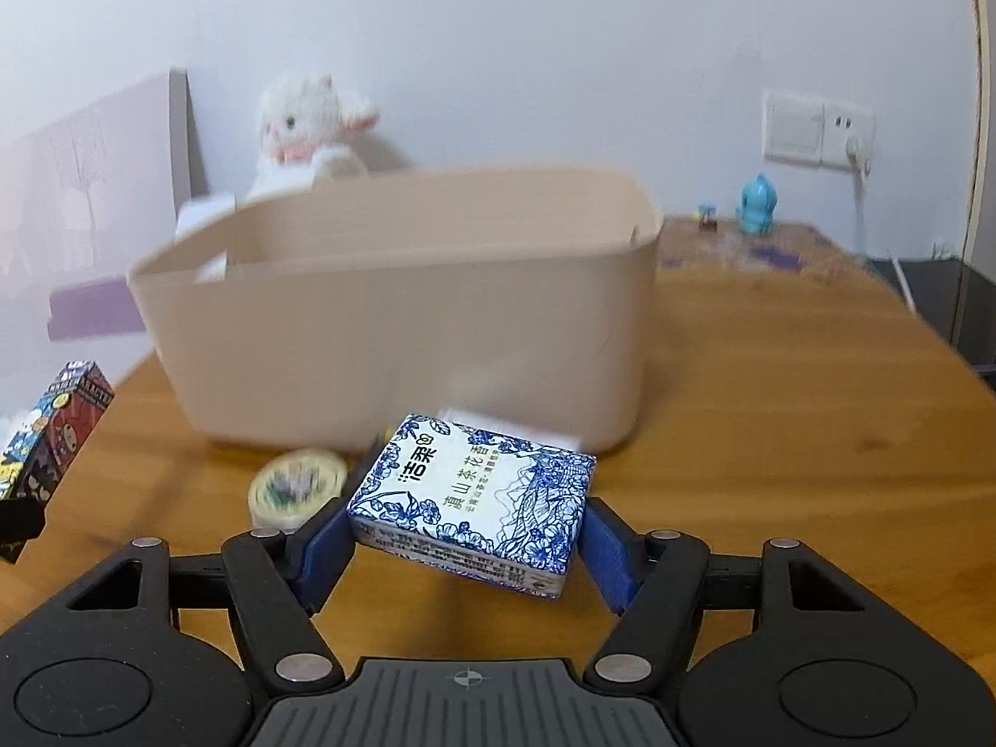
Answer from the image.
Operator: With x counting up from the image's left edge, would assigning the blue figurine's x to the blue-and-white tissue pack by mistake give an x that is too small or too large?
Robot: Too large
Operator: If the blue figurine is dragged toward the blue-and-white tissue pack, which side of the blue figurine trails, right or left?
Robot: Right
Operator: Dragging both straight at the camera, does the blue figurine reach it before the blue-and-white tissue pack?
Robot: No
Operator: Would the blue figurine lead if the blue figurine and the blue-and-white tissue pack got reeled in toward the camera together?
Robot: No
